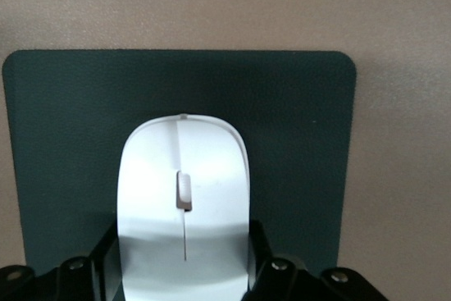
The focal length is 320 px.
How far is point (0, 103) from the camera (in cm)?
14.5
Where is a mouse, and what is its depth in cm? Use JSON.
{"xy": [184, 204], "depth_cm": 13.7}
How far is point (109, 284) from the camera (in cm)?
12.7
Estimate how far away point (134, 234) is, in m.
0.139
